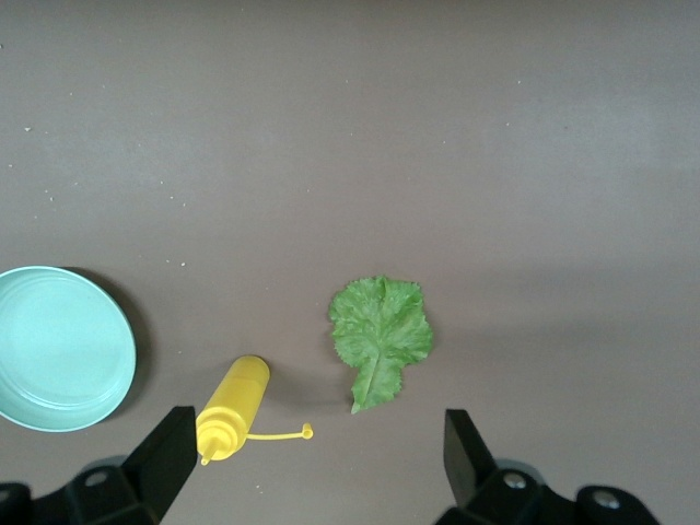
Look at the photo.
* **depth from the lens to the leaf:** 19.5 inches.
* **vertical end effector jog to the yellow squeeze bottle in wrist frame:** Down: 3.9 inches.
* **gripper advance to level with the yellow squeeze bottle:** 7.6 inches.
